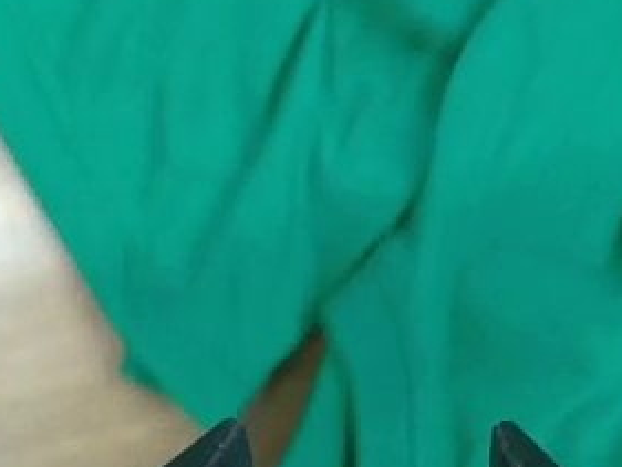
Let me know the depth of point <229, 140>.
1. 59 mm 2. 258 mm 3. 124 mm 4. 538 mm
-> 2
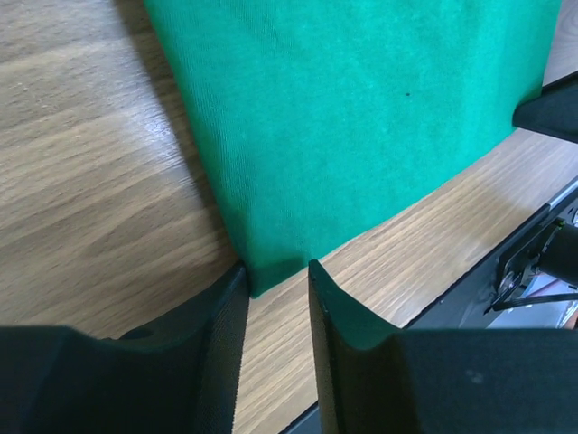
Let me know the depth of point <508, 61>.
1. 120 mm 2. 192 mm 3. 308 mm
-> 2
